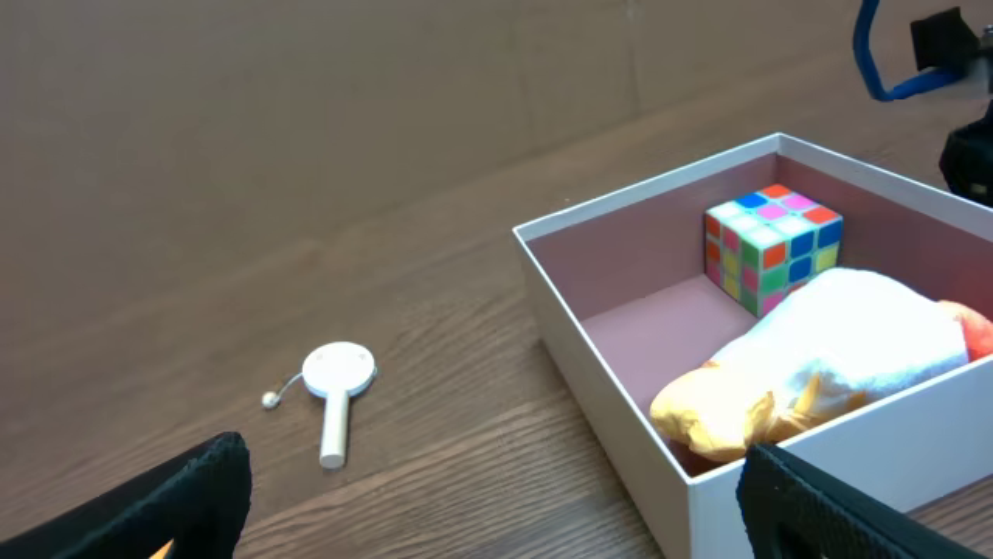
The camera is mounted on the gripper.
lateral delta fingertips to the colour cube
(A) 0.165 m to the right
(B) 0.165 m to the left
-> A
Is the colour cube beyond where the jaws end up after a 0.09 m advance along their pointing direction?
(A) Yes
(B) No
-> A
